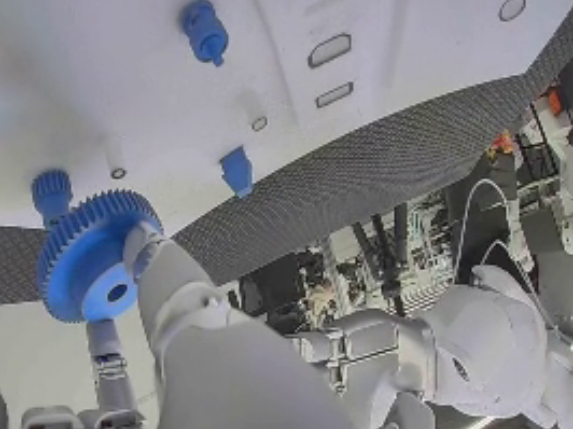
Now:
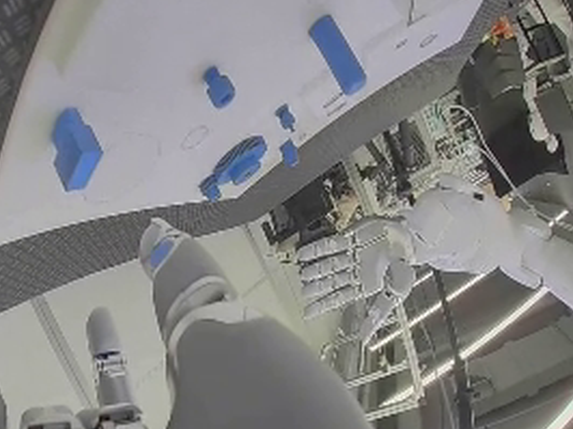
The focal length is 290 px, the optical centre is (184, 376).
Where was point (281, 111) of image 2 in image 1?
[197, 8]
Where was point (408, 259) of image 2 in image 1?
[425, 402]
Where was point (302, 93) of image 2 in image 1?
out of view
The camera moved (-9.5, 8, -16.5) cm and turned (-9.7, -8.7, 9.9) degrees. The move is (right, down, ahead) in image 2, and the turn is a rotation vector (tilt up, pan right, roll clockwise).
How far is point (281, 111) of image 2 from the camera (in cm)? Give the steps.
Match in image 1: (197, 8)
Lens distortion: too large to triangulate
Depth by eye ≈ 22.0 cm
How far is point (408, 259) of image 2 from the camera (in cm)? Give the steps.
Match in image 1: (425, 402)
Lens distortion: too large to triangulate
Depth by eye ≈ 30.6 cm
